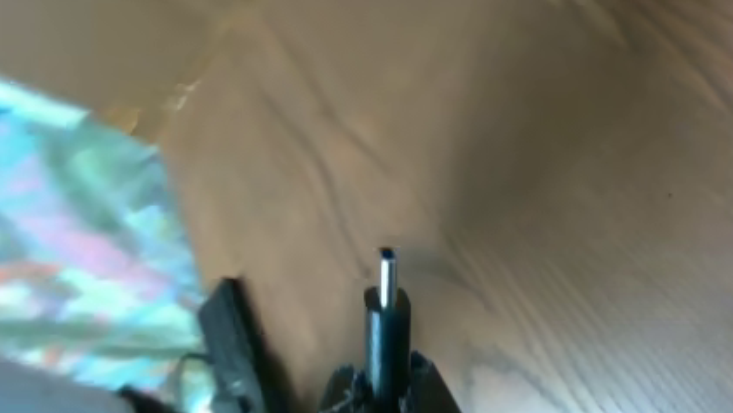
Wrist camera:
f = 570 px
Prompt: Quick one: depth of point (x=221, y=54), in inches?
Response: 30.0 in

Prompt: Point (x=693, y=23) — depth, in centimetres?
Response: 33.6 cm

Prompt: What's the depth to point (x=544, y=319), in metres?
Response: 0.353 m

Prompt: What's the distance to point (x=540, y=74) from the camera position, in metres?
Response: 0.402 m

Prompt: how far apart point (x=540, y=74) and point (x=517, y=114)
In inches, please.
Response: 1.3 in

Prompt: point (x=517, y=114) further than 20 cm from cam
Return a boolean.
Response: true

